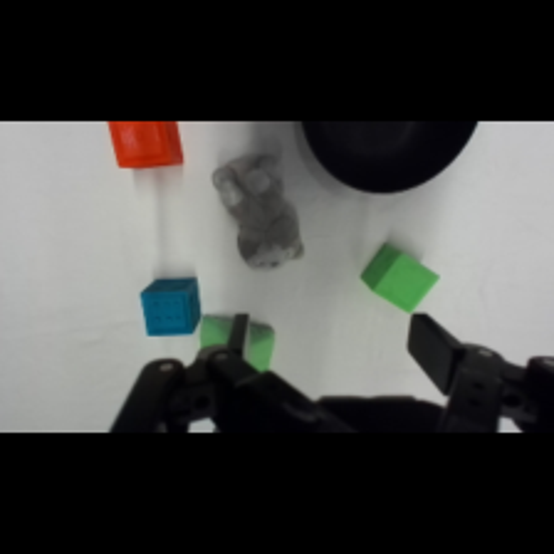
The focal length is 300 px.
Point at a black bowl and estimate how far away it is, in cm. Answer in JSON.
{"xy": [367, 157], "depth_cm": 34.5}
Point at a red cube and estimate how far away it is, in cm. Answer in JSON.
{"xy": [137, 144], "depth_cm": 29.5}
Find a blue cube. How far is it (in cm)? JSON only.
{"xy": [171, 307], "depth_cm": 35.4}
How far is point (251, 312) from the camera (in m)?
0.40
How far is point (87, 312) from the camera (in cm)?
40.0
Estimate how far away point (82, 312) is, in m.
0.40
